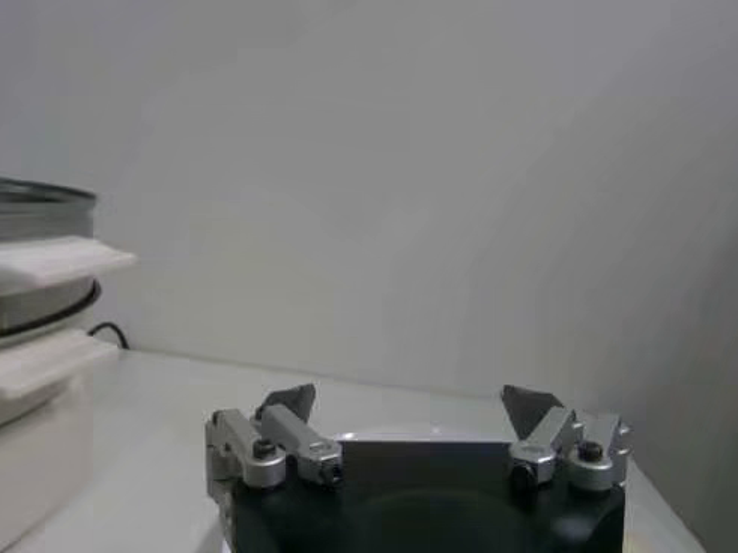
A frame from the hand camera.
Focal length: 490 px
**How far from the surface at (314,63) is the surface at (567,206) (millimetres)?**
332 mm

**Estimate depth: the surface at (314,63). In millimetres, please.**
571 mm

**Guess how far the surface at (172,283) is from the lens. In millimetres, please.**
657 mm

